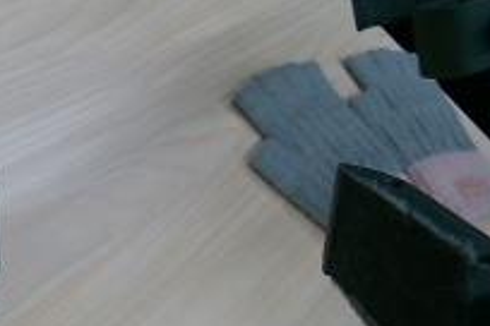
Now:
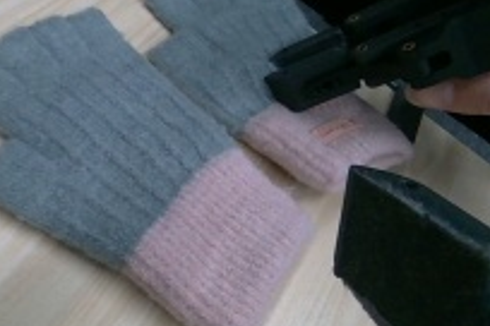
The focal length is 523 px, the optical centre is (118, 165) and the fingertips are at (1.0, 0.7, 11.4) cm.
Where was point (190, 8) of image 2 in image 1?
[376, 72]
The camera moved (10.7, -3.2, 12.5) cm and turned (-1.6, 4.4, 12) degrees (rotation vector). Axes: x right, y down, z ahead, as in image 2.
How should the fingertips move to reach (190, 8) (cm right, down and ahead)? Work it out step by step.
Match in image 1: (376, 72)
Lens distortion: small
Corrected for the turn = (376, 72) rotated by (1.6, -4.4, -12) degrees = (304, 14)
Parallax in x = 304 − 190 = 114 px
Pixels from centre = 304 − 118 = 186 px
Depth = (focal length × move right − pixels from centre × move ahead) ÷ parallax = (523 × 10.7 − 186 × 12.5) ÷ 114 = (5596.1 − 2325) ÷ 114 = 3271.1 ÷ 114 = 28.7 cm
Right of the camera = (x − centre x) × depth ÷ focal length = (190 − 118) × 28.7 ÷ 523 = 4.0 cm
Down from the camera = (y − centre y) × depth ÷ focal length = (8 − 165) × 28.7 ÷ 523 = -8.6 cm
Offset = (right, down, depth) − fingertips = (4.0, -8.6, 28.7) − (1.0, 0.7, 11.4) = (3.0, -9.3, 17.3) cm
Between the fingers? no
